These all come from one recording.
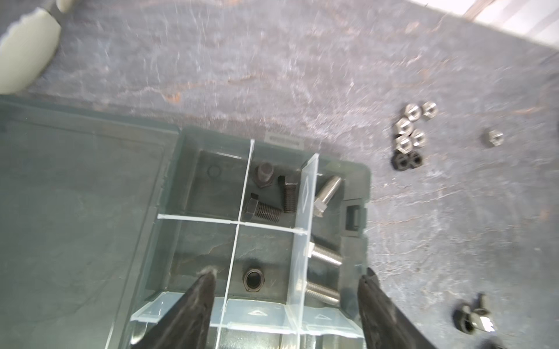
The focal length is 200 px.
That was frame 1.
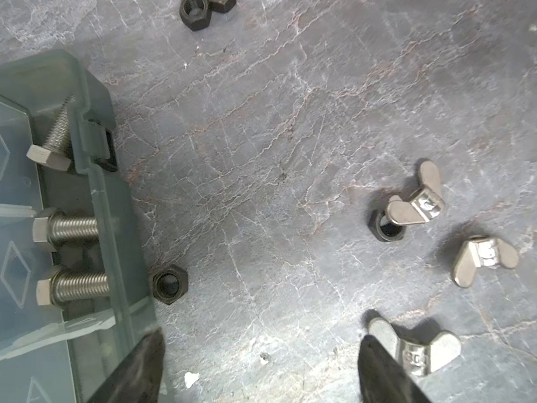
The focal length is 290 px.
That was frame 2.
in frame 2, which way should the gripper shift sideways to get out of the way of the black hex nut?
right
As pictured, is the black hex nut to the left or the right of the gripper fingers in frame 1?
right
